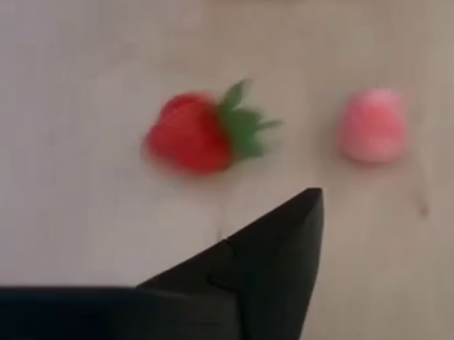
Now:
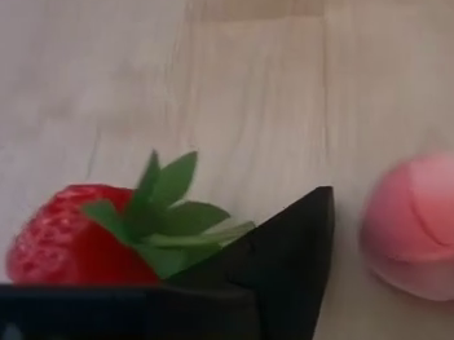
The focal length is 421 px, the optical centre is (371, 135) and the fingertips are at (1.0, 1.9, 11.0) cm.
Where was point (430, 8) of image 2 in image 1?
[368, 5]
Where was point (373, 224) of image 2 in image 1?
[344, 122]
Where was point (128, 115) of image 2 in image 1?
[177, 57]
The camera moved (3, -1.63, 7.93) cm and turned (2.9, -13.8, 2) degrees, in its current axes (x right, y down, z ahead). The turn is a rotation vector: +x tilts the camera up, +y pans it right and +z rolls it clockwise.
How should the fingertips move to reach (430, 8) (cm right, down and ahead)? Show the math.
In image 1: (368, 5)
Lens distortion: small
With the camera's turn undone = (368, 5) rotated by (-2.9, 13.8, -2) degrees = (466, 23)
Shift in x = 466 - 430 = 36 px
Pixels from centre = 466 - 371 = 95 px
Depth = (focal length * move right - pixels from centre * move ahead) / shift = (421 * 3 - 95 * 7.93) / 36 = (1263 - 753.35) / 36 = 509.65 / 36 = 14.2 cm
Right of the camera = (x - centre x) * depth / focal length = (430 - 371) * 14.2 / 421 = 2.0 cm
Down from the camera = (y - centre y) * depth / focal length = (8 - 135) * 14.2 / 421 = -4.3 cm
Offset = (right, down, depth) - fingertips = (2.0, -4.3, 14.2) - (1.0, 1.9, 11.0) = (1.0, -6.2, 3.2) cm
Is that point where the fingertips would close? no
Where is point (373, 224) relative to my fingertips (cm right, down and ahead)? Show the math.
In image 1: (344, 122)
Lens distortion: small
With the camera's turn undone = (344, 122) rotated by (-2.9, 13.8, -2) degrees = (446, 143)
Shift in y = 143 - 224 = -81 px
Pixels from centre = 143 - 135 = 8 px
Depth = (focal length * move down - pixels from centre * move ahead) / shift = (421 * (-1.63) - 8 * 7.93) / (-81) = (-686.23 - 63.44) / (-81) = -749.67 / (-81) = 9.3 cm
Right of the camera = (x - centre x) * depth / focal length = (373 - 371) * 9.3 / 421 = 0.0 cm
Down from the camera = (y - centre y) * depth / focal length = (224 - 135) * 9.3 / 421 = 2.0 cm
Offset = (right, down, depth) - fingertips = (0.0, 2.0, 9.3) - (1.0, 1.9, 11.0) = (-1.0, 0.1, -1.7) cm
Is that point where the fingertips would close? yes
